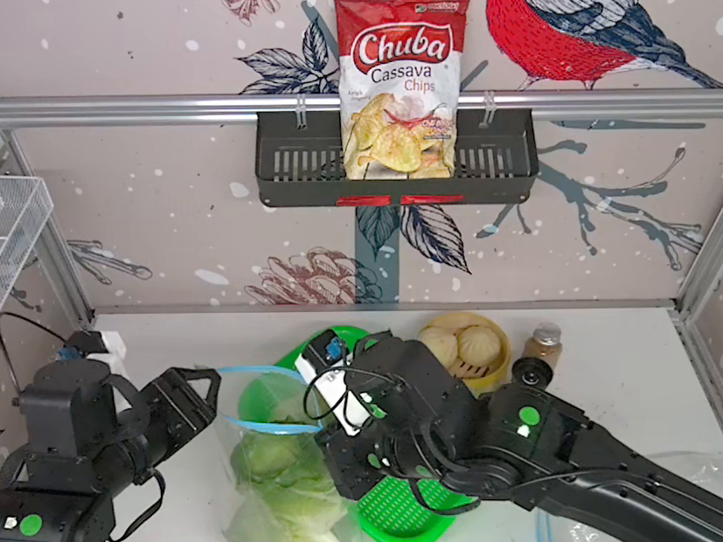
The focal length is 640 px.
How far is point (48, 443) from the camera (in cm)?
48.2
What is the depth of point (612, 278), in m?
1.25
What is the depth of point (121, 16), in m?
0.88
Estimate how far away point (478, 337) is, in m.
1.09
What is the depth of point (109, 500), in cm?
50.0
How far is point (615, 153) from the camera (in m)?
1.07
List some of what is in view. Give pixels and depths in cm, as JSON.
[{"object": "green plastic basket", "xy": [397, 513], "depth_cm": 95.4}, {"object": "black hanging wire basket", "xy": [300, 156], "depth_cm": 96.7}, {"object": "brown spice shaker", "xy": [545, 343], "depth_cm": 104.2}, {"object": "red Chuba chips bag", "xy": [398, 53], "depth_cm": 86.7}, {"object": "black lid spice shaker", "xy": [528, 371], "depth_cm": 98.2}, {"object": "yellow bamboo steamer", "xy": [478, 377], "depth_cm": 109.7}]
